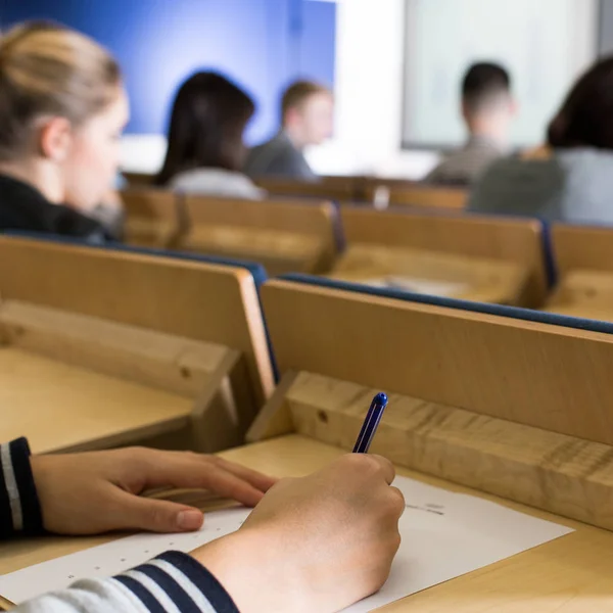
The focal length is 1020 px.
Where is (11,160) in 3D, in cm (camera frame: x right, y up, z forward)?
(-68, 34, 237)

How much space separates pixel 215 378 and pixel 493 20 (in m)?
6.95

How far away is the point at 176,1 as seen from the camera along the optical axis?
26.3 ft

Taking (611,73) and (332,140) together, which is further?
(332,140)

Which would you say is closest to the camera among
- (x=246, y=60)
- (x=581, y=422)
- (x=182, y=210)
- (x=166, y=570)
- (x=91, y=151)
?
(x=166, y=570)

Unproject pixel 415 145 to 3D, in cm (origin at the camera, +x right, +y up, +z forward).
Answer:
(94, 139, 882)

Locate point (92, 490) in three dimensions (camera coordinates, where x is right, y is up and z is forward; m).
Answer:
(-0.23, -0.20, 1.08)

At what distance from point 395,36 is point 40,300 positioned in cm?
735

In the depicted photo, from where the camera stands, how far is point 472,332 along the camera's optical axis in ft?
3.66

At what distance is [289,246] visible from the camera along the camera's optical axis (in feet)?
10.7

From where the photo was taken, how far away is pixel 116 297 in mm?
1773

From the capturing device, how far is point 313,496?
90 cm

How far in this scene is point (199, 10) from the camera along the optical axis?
26.8ft

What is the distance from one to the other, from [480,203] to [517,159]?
0.23 m

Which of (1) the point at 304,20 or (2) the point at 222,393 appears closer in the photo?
(2) the point at 222,393

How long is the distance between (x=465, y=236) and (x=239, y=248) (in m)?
1.01

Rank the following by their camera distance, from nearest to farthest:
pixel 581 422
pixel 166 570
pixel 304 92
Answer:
pixel 166 570
pixel 581 422
pixel 304 92

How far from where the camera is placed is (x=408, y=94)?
8828 mm

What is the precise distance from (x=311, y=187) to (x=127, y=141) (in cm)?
323

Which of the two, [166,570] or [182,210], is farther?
[182,210]

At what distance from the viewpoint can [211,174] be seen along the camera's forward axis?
13.7ft

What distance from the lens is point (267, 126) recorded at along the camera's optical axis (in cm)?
900

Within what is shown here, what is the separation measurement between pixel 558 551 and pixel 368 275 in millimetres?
1887
